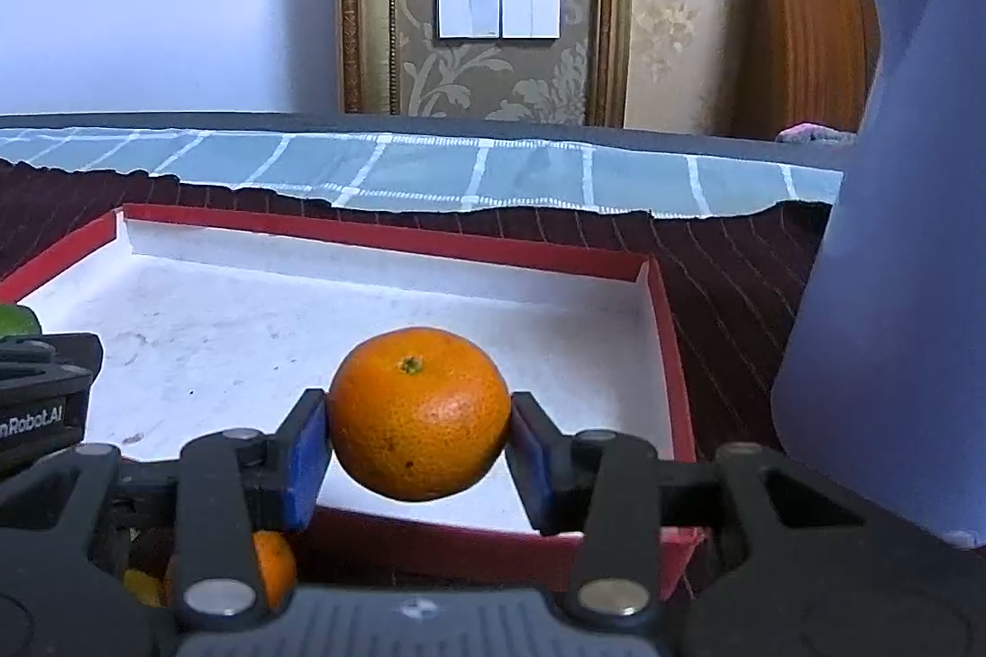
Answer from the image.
- Tell me the distance between the camera and the blue jug @ (981,229).
- About 157 mm.
- Tell me the distance between the camera and the orange @ (419,424).
- About 119 mm.
- In the real world, how wide is the orange @ (419,424)?
- The orange @ (419,424): about 35 mm.
